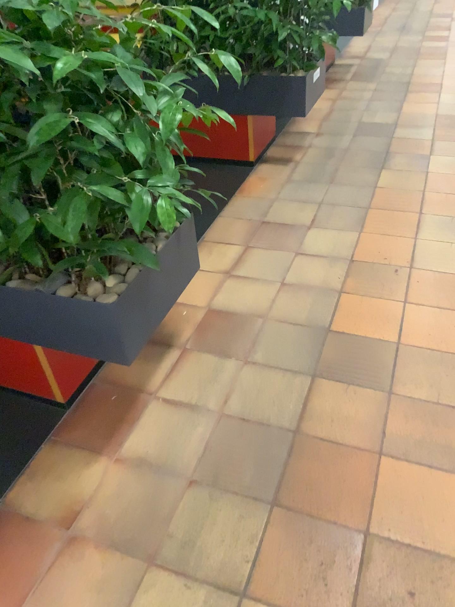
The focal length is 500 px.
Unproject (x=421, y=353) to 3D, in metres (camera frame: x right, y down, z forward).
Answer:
(0.70, 0.20, 1.80)

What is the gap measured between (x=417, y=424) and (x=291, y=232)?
4.01 feet

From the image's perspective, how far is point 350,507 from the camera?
1359 millimetres

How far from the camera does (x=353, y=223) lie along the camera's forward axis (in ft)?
8.35

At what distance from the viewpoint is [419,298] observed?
204 cm

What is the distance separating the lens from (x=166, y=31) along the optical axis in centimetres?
127

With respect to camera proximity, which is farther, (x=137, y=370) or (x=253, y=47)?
(x=253, y=47)

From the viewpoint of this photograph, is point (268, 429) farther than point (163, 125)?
Yes

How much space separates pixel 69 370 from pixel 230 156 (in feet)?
6.43

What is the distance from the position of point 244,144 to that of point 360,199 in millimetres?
845

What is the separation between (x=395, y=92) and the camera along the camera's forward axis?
163 inches

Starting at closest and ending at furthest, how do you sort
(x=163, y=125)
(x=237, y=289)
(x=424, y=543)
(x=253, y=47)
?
(x=163, y=125) < (x=424, y=543) < (x=237, y=289) < (x=253, y=47)

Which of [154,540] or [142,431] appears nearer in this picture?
[154,540]

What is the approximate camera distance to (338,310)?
6.57ft

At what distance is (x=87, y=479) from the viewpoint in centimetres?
149

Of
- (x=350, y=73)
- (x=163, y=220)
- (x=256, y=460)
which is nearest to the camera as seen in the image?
(x=163, y=220)

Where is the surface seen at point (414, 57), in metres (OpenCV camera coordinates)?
(1.84, -2.34, 4.93)

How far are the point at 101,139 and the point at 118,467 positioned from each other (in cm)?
94

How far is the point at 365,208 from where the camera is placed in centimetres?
265

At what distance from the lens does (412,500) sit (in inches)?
53.7

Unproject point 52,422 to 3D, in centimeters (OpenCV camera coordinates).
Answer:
(-58, 41, 167)

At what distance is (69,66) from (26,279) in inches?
26.1

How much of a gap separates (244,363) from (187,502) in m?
0.56
